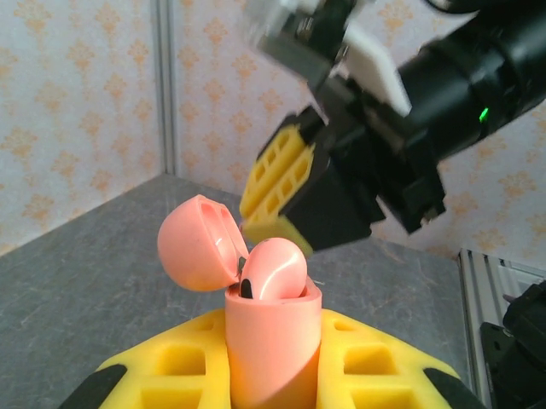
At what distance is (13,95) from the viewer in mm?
519

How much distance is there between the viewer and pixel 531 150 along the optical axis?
0.57 m

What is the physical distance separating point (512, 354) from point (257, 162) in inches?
16.09

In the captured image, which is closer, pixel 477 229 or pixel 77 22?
pixel 77 22

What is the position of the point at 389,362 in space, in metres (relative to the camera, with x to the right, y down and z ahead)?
(0.024, 0.031, 0.066)

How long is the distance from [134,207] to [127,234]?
10.0cm

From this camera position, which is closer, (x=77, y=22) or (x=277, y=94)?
(x=77, y=22)

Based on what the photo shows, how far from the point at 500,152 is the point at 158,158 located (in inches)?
29.84

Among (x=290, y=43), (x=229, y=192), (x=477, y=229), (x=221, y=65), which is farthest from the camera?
(x=229, y=192)

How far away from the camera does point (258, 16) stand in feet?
0.43

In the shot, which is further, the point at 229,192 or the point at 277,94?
the point at 229,192

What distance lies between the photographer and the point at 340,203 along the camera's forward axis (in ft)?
0.55

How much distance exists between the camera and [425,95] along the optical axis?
0.16 metres

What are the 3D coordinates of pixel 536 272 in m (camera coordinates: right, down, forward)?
(0.510, 0.128, 0.634)

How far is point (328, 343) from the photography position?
6.9cm

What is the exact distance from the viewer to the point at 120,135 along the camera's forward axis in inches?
29.08

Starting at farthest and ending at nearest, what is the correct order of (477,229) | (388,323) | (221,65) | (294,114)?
(221,65)
(477,229)
(388,323)
(294,114)

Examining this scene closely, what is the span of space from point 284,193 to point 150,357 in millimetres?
122

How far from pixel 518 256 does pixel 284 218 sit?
69.1 cm

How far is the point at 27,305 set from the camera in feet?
1.50

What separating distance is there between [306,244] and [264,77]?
607 millimetres

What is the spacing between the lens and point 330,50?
13.5 cm

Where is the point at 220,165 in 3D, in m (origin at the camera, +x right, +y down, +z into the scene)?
(-0.123, -0.101, 0.853)
